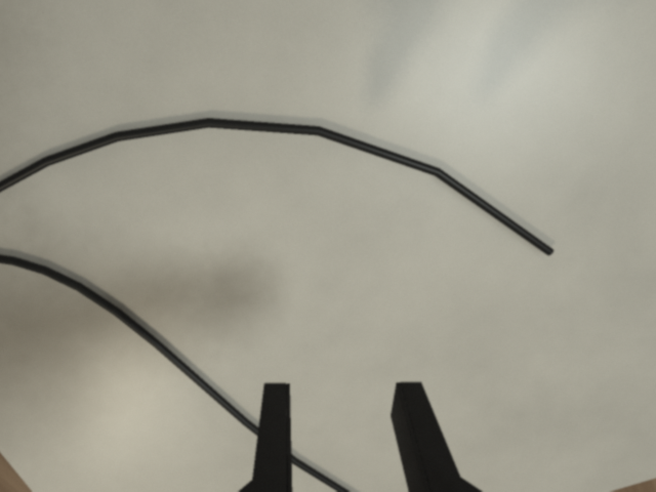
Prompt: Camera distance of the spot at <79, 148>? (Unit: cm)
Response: Approx. 18.3 cm.

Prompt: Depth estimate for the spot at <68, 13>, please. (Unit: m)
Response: Approx. 0.168 m.

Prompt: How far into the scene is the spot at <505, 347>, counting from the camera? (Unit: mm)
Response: Approx. 255 mm.

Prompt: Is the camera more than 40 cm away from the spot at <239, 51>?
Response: Nope.

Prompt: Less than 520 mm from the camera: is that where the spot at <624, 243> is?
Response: Yep.

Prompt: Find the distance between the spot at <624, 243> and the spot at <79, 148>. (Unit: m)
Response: Approx. 0.249 m.

